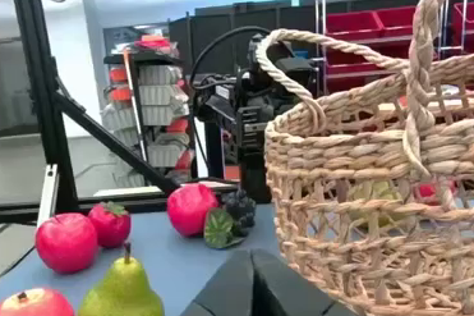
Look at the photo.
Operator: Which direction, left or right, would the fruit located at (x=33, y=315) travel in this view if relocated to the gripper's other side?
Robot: Right.
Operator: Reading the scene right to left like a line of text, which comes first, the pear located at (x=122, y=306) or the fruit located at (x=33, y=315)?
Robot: The pear.
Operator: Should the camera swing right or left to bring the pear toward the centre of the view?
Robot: Left.
